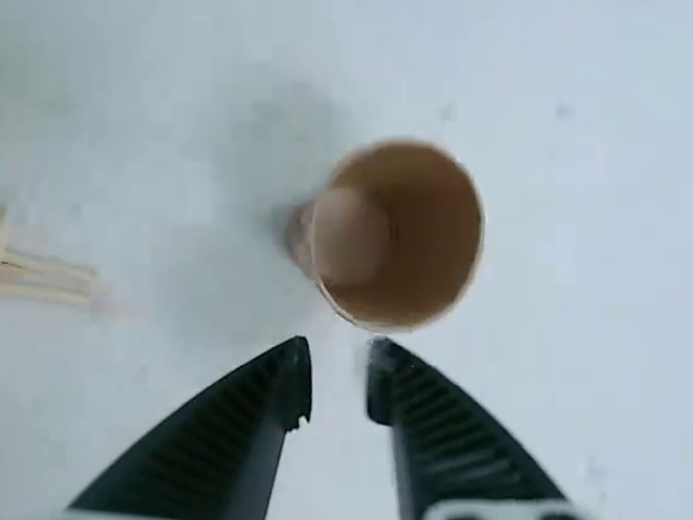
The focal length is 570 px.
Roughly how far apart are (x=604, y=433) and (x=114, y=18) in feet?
1.152

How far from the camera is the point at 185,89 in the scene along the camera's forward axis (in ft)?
0.956

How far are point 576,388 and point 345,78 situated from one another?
0.726 feet

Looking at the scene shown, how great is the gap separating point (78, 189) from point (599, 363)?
0.300 metres

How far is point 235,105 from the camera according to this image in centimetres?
29.6

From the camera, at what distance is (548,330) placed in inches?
13.06

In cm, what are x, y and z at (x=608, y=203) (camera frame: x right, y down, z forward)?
(15.5, -3.3, 34.0)

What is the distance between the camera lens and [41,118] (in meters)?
0.276

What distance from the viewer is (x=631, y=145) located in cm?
34.5

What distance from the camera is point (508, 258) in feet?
1.074

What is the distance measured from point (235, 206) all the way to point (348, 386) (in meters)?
0.113

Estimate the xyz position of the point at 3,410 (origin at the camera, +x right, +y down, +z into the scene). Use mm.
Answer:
(-162, 71, 270)

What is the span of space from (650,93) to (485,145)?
115 millimetres

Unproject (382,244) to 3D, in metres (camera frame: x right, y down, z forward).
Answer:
(0.020, -0.009, 0.311)

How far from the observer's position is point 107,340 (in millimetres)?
281

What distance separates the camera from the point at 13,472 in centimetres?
27.2

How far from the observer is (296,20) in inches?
11.98

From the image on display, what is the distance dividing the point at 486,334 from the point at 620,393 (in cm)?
9.2
